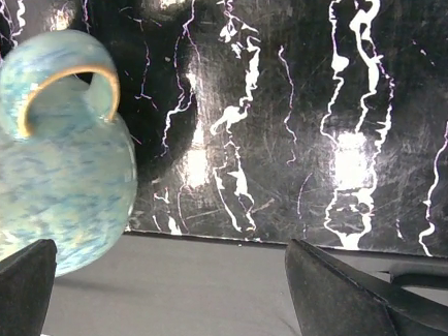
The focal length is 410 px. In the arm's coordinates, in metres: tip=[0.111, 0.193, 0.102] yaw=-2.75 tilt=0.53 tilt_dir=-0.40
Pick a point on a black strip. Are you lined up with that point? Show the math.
Black strip: at (433, 281)
Where the gripper would land: (235, 158)
Error right in the image ≈ 0.112 m
Error up in the image ≈ -0.055 m
Image right, in the arm's axes = (cos(yaw), sin(yaw)) = (cos(-2.75), sin(-2.75)) = (-0.924, -0.382)
Image up, in the arm's axes = (-sin(yaw), cos(yaw)) = (0.382, -0.924)
Move = error right · image right + error up · image up = 0.112 · (-0.924, -0.382) + (-0.055) · (0.382, -0.924) = (-0.124, 0.008) m
Target = tip + move = (0.111, 0.193) + (-0.124, 0.008) = (-0.013, 0.201) m
Length of the move = √((-0.124)² + 0.008²) = 0.124 m
Lined up (within 0.02 m)? 0.124 ≥ 0.02, so no
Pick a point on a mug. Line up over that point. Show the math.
Mug: at (36, 172)
Where the gripper would land: (235, 158)
Error right in the image ≈ -0.060 m
Error up in the image ≈ 0.019 m (measured in the arm's xy plane; from this camera angle, the point appears below the landing spot)
Image right, in the arm's axes = (cos(yaw), sin(yaw)) = (cos(-2.75), sin(-2.75)) = (-0.924, -0.382)
Image up, in the arm's axes = (-sin(yaw), cos(yaw)) = (0.382, -0.924)
Move = error right · image right + error up · image up = -0.060 · (-0.924, -0.382) + 0.019 · (0.382, -0.924) = (0.063, 0.005) m
Target = tip + move = (0.111, 0.193) + (0.063, 0.005) = (0.174, 0.198) m
Length of the move = √(0.063² + 0.005²) = 0.063 m
Lined up already (within 0.02 m)? 0.063 ≥ 0.02, so no
